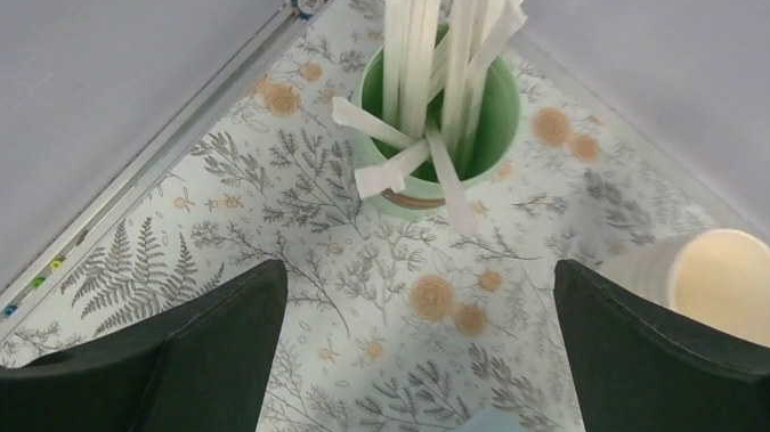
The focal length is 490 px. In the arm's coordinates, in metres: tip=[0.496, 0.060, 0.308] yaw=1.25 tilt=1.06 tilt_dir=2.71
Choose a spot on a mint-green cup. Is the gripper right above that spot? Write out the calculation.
Mint-green cup: at (503, 97)
Going straight down, the gripper lands at: (360, 282)
Gap right in the picture ~ 0.081 m
Gap up in the picture ~ 0.119 m
Picture right, in the arm's axes = (cos(yaw), sin(yaw)) = (cos(1.25), sin(1.25)) = (0.315, 0.949)
Picture up, in the arm's axes = (-sin(yaw), cos(yaw)) = (-0.949, 0.315)
Move = gap right * picture right + gap up * picture up = 0.081 * (0.315, 0.949) + 0.119 * (-0.949, 0.315) = (-0.087, 0.114) m
Goal = tip + move = (0.496, 0.060) + (-0.087, 0.114) = (0.409, 0.174) m
Distance to move = sqrt((-0.087)**2 + 0.114**2) = 0.143 m
Lined up (within 0.02 m)? 0.143 >= 0.02, so no
